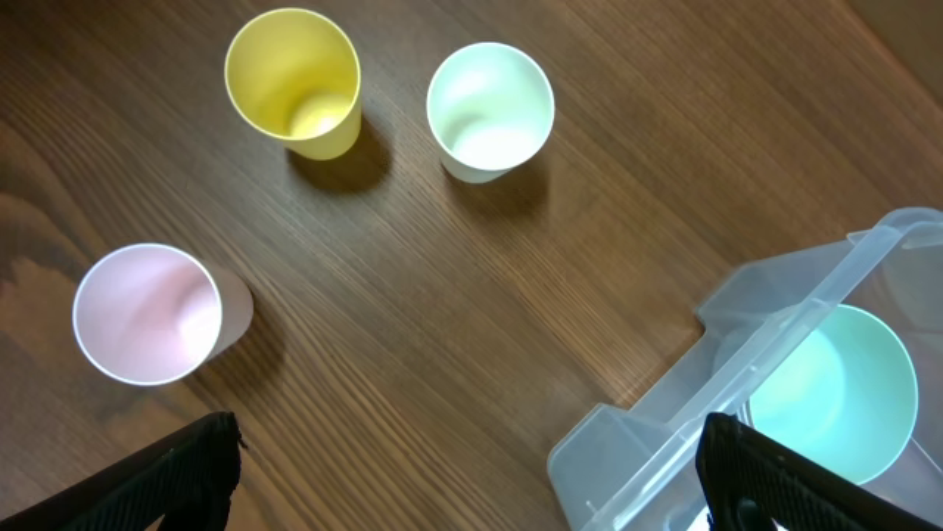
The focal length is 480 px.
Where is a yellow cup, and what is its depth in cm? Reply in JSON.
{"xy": [292, 65], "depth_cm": 31.6}
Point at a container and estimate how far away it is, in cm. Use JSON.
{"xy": [899, 248], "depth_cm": 27.1}
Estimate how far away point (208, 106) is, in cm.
34.8
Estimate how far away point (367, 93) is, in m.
0.36
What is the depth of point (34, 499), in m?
0.32
